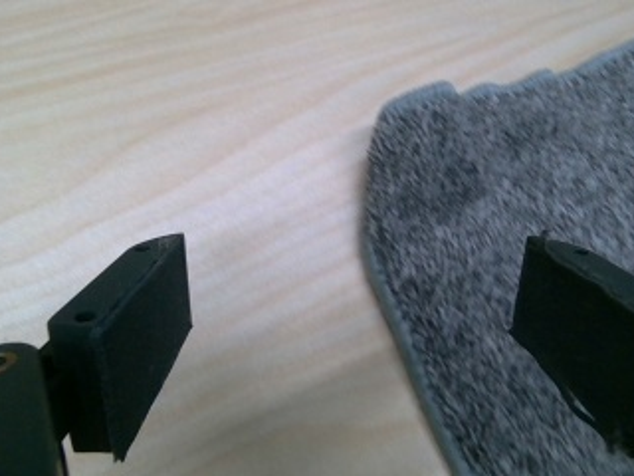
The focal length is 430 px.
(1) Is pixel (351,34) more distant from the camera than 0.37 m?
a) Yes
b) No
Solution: b
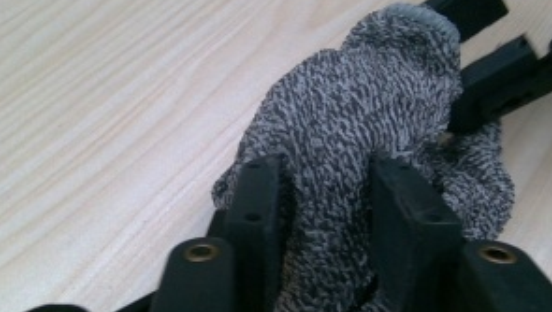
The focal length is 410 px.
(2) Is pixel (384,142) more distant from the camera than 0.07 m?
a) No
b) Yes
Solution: b
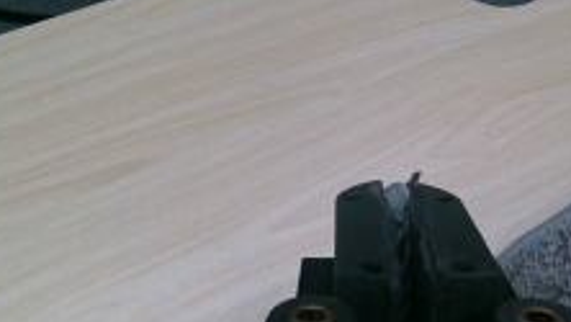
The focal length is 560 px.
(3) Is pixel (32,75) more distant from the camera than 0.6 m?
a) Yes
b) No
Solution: b
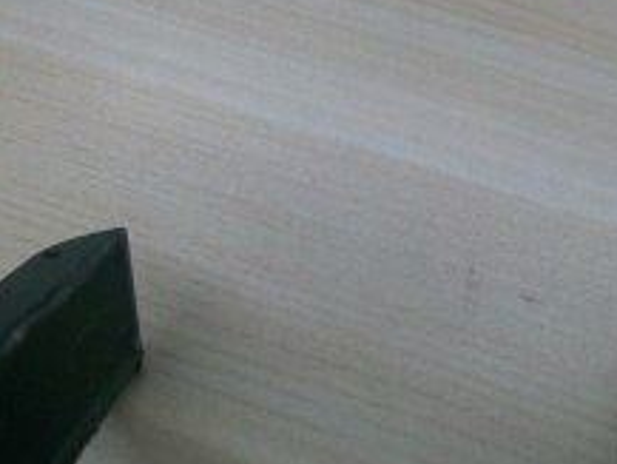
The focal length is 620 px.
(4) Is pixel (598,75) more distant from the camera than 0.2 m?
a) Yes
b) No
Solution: b
